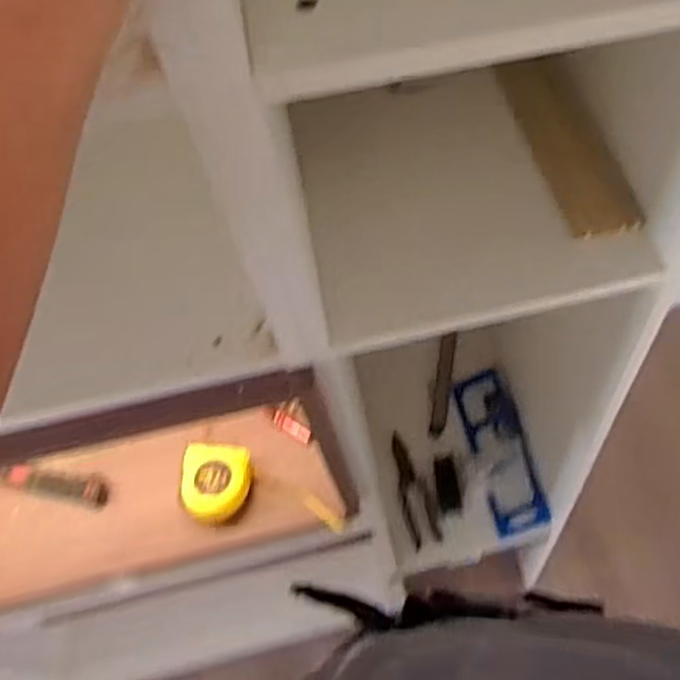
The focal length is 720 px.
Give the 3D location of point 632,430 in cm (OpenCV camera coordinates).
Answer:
(81.6, 24.3, 199.7)

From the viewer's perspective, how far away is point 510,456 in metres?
1.323

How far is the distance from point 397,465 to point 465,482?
12.6 centimetres

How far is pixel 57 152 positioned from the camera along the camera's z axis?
0.279m

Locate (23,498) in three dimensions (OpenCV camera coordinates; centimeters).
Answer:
(-36.4, 17.3, 94.7)

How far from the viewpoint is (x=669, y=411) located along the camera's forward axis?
194.2 cm

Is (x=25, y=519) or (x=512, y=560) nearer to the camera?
(x=25, y=519)

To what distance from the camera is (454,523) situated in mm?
1335

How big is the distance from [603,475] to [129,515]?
4.568ft

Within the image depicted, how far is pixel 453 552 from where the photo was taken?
1.330 meters

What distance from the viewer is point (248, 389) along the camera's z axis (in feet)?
1.960

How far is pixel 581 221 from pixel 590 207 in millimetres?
18

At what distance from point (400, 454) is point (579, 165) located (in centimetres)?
85.0

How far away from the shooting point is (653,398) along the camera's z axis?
6.462ft

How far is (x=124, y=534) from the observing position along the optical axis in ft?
3.425

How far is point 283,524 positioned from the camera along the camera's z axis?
3.075ft

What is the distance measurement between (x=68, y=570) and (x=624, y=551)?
145.0 centimetres

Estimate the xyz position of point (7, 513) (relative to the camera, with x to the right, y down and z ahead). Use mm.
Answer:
(-376, 187, 935)

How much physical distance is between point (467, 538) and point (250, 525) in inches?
20.89
